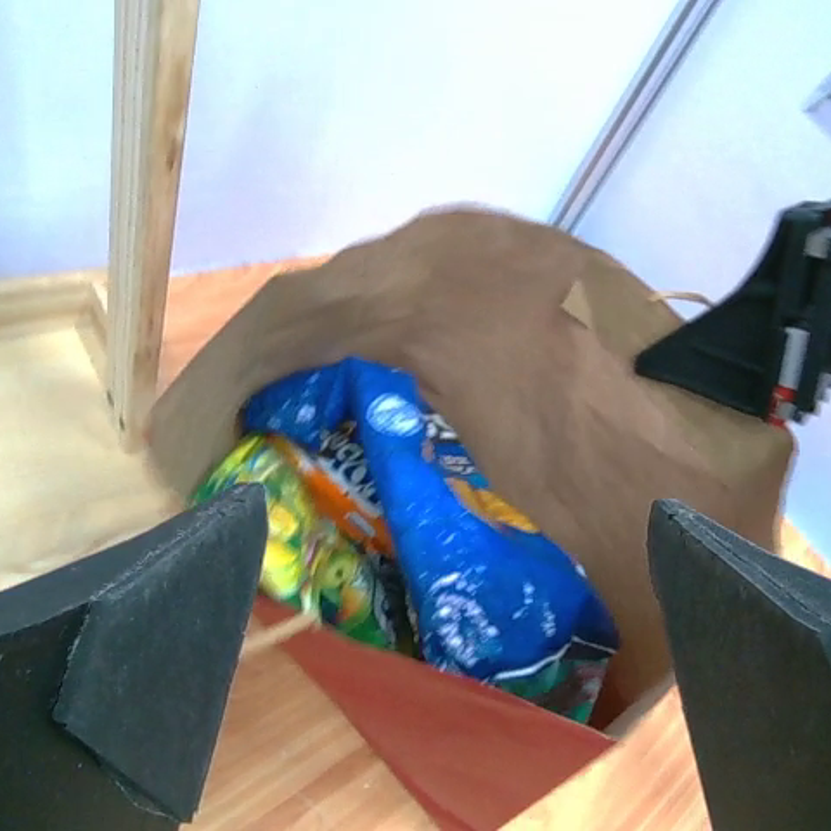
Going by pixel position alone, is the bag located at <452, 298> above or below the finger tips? above
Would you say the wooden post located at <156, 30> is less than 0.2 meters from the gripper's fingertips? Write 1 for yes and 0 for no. 0
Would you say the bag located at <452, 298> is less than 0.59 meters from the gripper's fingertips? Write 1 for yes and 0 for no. 1
